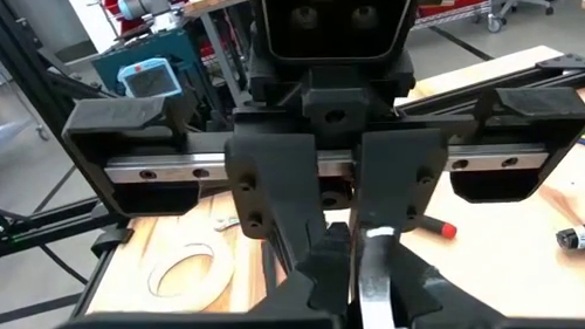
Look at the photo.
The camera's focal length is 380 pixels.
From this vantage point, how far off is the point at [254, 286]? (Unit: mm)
Close to 408 mm.
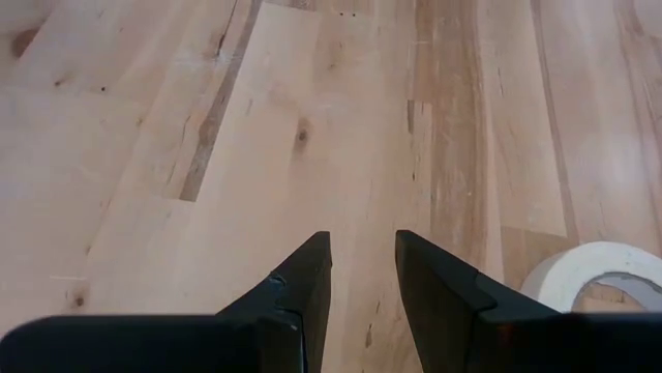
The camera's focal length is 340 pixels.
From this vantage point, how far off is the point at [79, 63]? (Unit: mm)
Close to 208 mm.
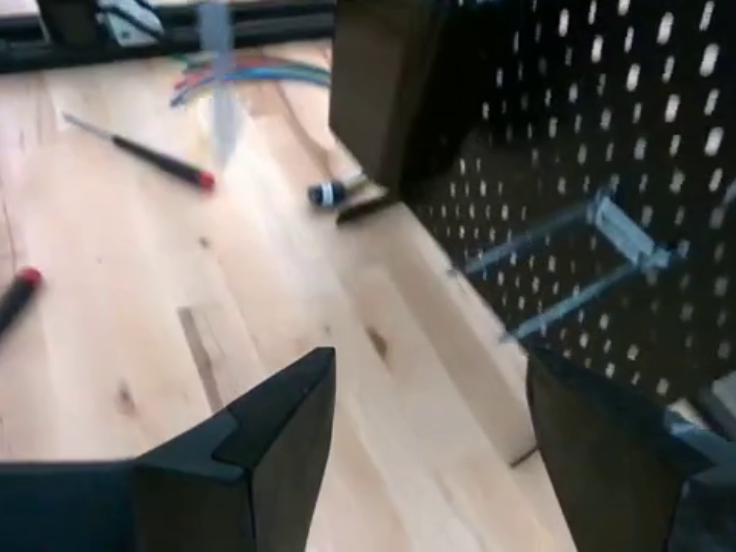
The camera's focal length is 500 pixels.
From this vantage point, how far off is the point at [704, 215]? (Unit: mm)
Close to 236 mm.
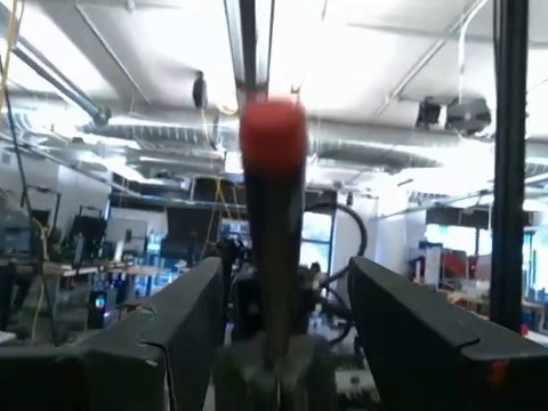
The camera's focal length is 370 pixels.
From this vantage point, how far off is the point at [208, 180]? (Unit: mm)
Close to 5599 mm.
